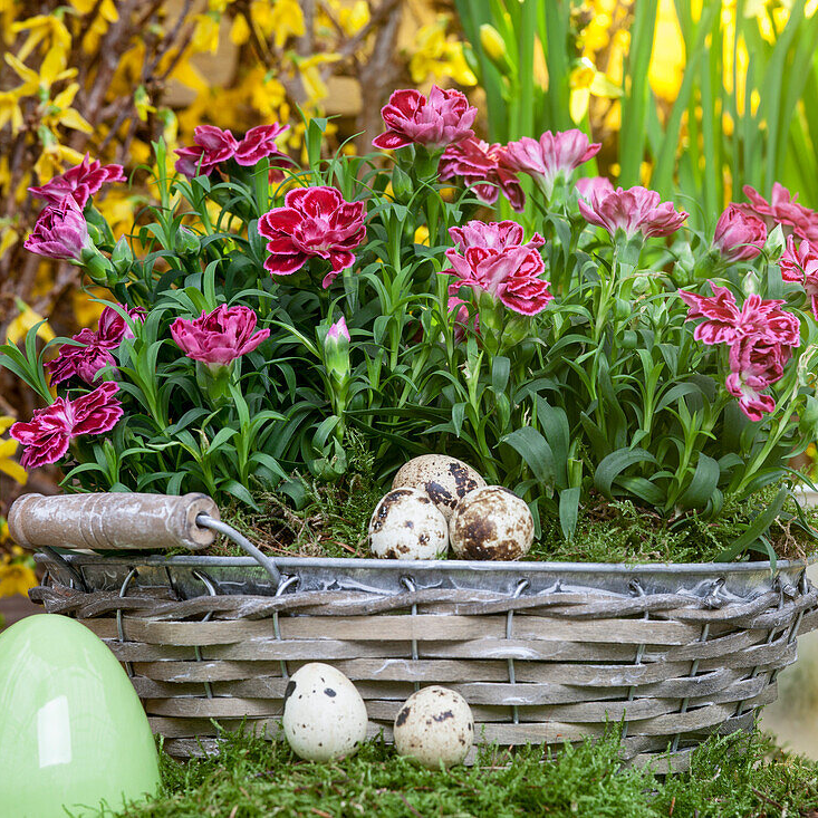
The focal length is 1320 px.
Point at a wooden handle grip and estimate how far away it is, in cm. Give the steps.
Location: (112, 522)
Edges: (8, 522), (214, 517)
Apparent span = sqrt((214 - 8)**2 + (522 - 517)**2) = 206 px
Physical span ~ 6.7 cm
Depth = focal length * physical span / apparent span = 1320 * 6.7 / 206 = 42.9 cm
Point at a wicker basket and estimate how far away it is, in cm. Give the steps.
Location: (448, 638)
Edges: (30, 596), (791, 657)
Apparent span = sqrt((791 - 30)**2 + (657 - 596)**2) = 763 px
Physical span ~ 25.7 cm
Depth = focal length * physical span / apparent span = 1320 * 25.7 / 763 = 44.5 cm
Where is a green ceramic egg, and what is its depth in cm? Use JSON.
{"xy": [40, 730], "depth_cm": 41.5}
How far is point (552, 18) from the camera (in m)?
0.660
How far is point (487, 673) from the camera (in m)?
0.441
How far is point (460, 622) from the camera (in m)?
0.432
